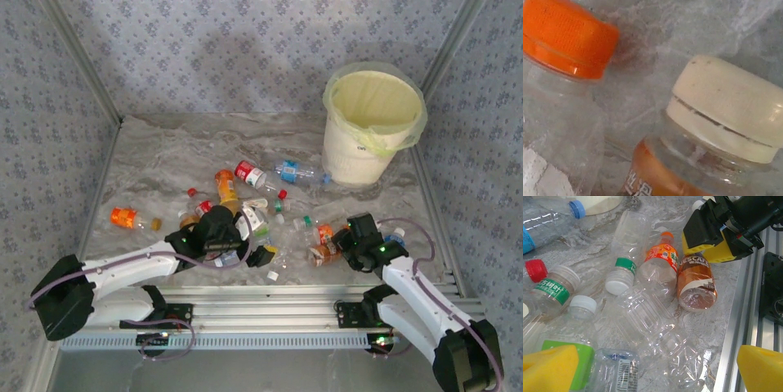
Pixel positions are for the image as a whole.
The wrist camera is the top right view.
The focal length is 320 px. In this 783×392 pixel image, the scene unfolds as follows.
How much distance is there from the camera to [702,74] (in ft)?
0.249

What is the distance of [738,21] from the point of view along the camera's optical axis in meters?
0.099

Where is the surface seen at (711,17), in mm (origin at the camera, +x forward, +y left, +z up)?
(102, -18, 25)

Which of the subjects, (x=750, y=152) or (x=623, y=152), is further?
(x=623, y=152)

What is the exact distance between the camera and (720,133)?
0.071 m

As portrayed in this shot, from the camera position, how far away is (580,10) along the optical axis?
0.091m

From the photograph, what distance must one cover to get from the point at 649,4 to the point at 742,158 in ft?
0.206

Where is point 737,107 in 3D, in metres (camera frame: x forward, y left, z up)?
(0.071, -0.019, -0.002)

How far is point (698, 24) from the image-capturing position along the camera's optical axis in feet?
0.342

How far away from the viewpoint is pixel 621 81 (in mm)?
118

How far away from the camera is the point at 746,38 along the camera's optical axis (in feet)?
0.324

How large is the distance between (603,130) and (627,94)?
0.017 metres

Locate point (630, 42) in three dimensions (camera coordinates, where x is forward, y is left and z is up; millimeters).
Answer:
(115, 8, 20)

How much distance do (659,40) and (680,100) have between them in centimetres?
4.0

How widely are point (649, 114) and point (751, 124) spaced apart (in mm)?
51

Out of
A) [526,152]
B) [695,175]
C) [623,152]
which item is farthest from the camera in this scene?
[623,152]

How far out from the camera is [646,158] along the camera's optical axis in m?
0.076

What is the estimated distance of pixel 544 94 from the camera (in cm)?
9.6

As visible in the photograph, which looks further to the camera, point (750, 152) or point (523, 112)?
point (523, 112)

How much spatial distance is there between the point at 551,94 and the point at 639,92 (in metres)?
0.033

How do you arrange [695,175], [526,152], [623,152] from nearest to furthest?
[695,175], [526,152], [623,152]

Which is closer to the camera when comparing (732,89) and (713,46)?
(732,89)
